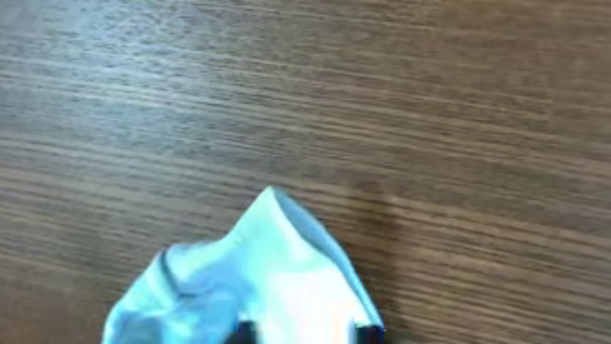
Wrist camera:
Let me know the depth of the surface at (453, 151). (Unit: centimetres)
15.8 cm
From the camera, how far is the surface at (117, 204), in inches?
7.4 in
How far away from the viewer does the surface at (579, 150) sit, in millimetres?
149 mm
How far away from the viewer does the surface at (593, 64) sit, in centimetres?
14.5 cm
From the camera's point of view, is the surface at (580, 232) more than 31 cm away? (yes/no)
no
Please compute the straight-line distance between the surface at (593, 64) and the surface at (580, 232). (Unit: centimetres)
4.3 cm
